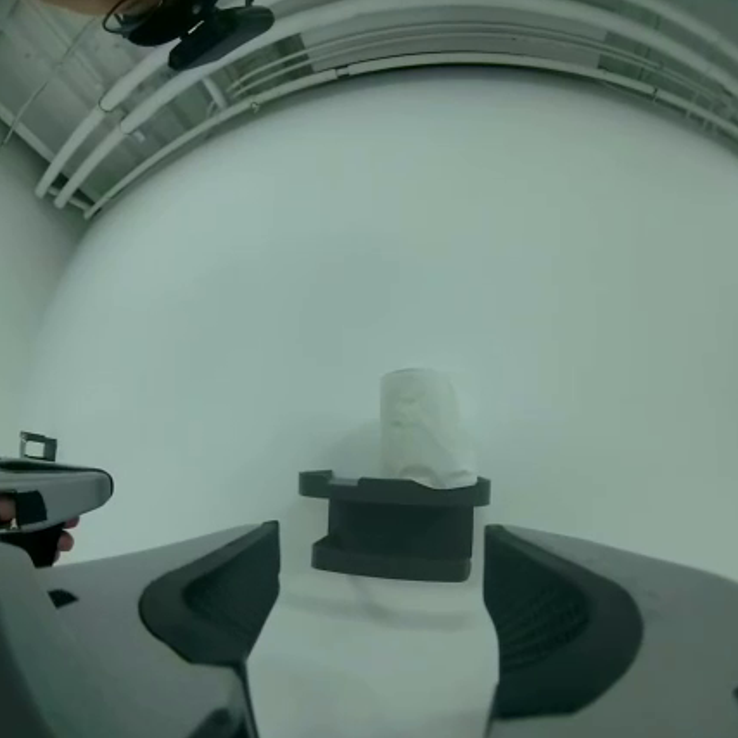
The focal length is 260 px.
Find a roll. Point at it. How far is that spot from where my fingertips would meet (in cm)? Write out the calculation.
Where the fingertips would meet: pixel (357, 515), depth: about 10.7 cm
Roll: pixel (426, 422), depth: about 22.2 cm
Ahead = object depth - fingertip depth = 22.2 - 10.7 = 11.5 cm
Right of the fingertips: about 5.2 cm
Down from the fingertips: about -2.8 cm
Distance = sqrt(ahead^2 + right^2 + down^2) = sqrt(11.5^2 + 5.2^2 + (-2.8)^2) = 12.9 cm
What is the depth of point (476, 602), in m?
0.27
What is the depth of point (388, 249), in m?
0.41
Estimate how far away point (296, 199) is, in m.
0.50
